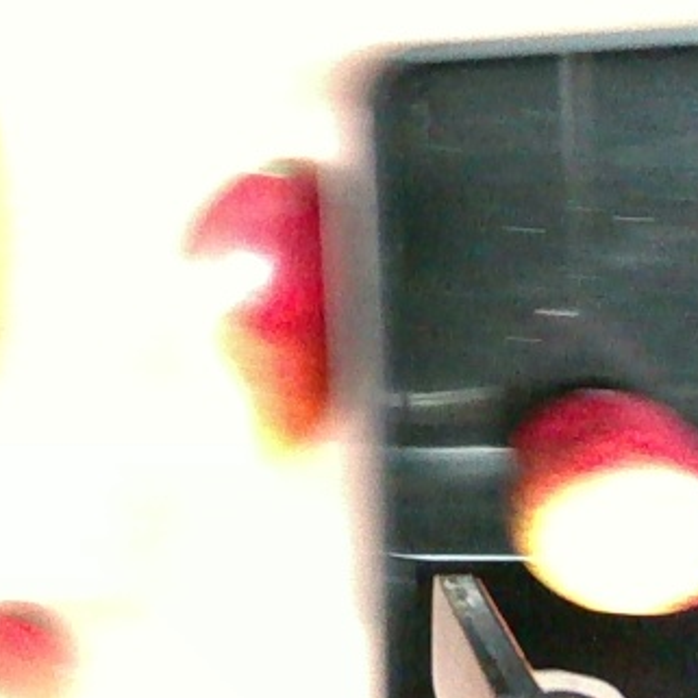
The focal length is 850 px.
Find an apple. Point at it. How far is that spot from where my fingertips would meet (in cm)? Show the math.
Where the fingertips would meet: at (190, 597), depth ≈ 16.4 cm
Apple: at (636, 518), depth ≈ 27.2 cm
Forward = object depth - fingertip depth = 27.2 - 16.4 = 10.8 cm
Right of the fingertips ≈ 13.8 cm
Down from the fingertips ≈ 1.6 cm
Straight-line distance = √(forward² + right² + down²) = √(10.8² + 13.8² + 1.6²) = 17.6 cm
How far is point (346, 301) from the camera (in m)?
0.273
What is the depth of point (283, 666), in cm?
40.1
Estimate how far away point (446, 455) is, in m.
0.344
